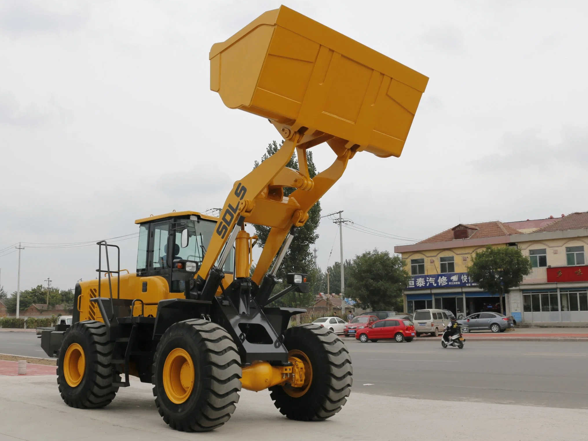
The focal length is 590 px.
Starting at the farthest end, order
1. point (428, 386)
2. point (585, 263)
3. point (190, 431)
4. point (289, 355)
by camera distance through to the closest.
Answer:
point (585, 263) → point (428, 386) → point (289, 355) → point (190, 431)

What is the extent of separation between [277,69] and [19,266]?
257 feet

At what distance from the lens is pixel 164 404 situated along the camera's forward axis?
7.77 metres

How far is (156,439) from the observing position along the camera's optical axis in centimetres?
706

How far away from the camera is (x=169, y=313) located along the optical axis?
8.65 meters

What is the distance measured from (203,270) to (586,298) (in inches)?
1804

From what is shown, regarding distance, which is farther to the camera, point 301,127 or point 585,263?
point 585,263

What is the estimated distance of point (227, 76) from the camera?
7871 mm

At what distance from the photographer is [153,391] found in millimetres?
8160

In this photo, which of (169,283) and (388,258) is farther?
(388,258)

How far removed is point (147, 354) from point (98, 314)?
1.76 meters

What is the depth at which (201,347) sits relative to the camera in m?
7.36

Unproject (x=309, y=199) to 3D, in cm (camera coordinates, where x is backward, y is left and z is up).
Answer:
(-894, -23, 31)

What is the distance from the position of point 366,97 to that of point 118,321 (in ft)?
17.1

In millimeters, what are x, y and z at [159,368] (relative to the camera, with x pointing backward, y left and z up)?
(-7936, 1836, -2013)

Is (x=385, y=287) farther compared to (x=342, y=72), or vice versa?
(x=385, y=287)

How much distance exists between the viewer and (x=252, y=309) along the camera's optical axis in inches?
345

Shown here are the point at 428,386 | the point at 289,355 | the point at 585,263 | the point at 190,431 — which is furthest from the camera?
the point at 585,263

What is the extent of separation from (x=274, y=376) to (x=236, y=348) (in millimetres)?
1065

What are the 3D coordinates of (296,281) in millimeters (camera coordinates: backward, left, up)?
(-9103, -37, -933)

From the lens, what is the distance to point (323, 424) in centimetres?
854

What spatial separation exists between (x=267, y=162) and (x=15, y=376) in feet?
34.4

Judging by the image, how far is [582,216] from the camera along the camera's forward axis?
52506mm
